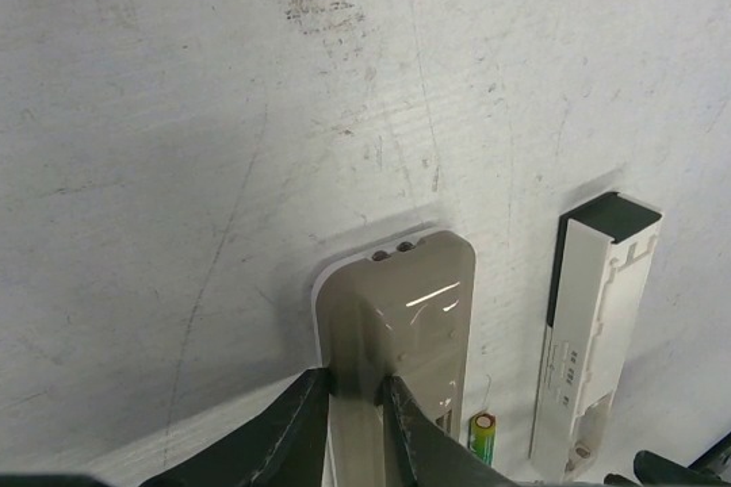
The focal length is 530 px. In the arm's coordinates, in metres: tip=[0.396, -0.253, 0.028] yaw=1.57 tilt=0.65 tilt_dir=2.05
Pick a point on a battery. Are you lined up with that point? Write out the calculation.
Battery: pixel (483, 425)
Going straight down, the gripper lands at: (353, 385)
Offset right in the picture ≈ 0.071 m
Offset up in the picture ≈ -0.065 m
Picture right, in the arm's axes = (cos(yaw), sin(yaw)) = (cos(1.57), sin(1.57)) = (0.001, 1.000)
Picture up, in the arm's axes = (-sin(yaw), cos(yaw)) = (-1.000, 0.001)
Move = offset right × picture right + offset up × picture up = 0.071 × (0.001, 1.000) + (-0.065) × (-1.000, 0.001) = (0.065, 0.071) m
Target = tip + move = (0.396, -0.253) + (0.065, 0.071) = (0.461, -0.182) m
Distance to move = √(0.065² + 0.071²) = 0.096 m
Lined up (within 0.02 m)? 0.096 ≥ 0.02, so no
